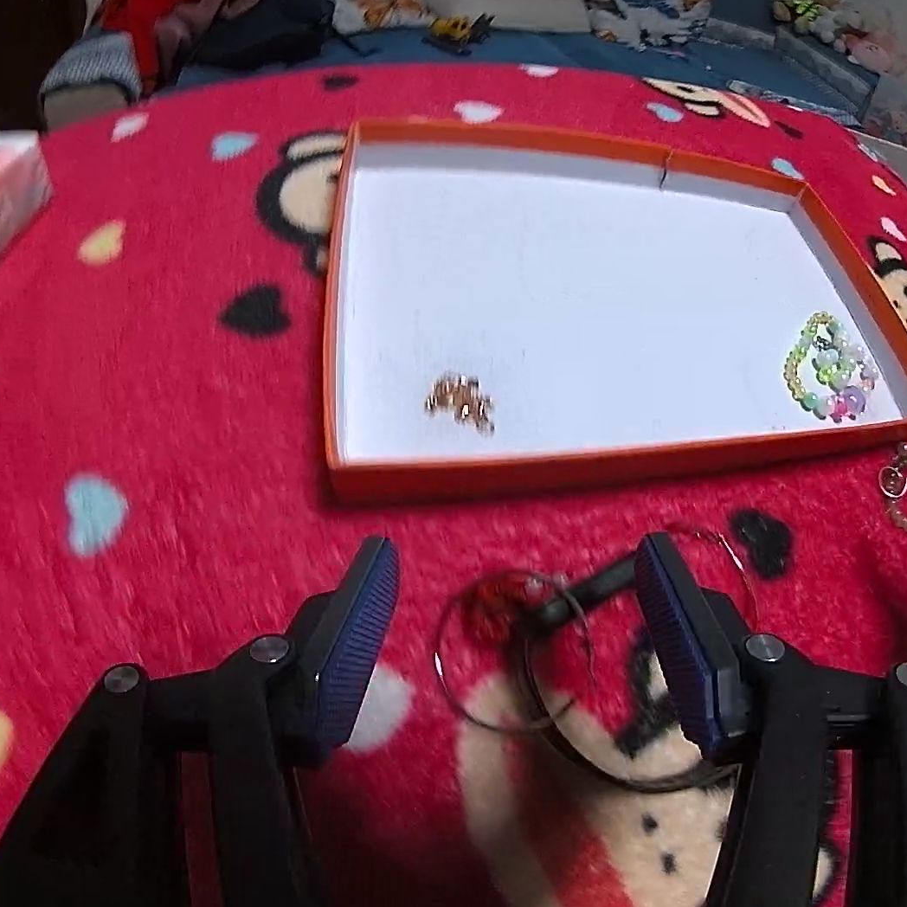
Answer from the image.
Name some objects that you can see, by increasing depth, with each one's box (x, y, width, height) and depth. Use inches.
- gold hair clip: [424, 371, 71, 64], 7.8 in
- beaded bracelet: [783, 312, 95, 111], 10.0 in
- yellow toy: [425, 14, 68, 42], 45.1 in
- plush toy: [844, 35, 51, 39], 55.8 in
- plush toy: [811, 2, 54, 51], 57.7 in

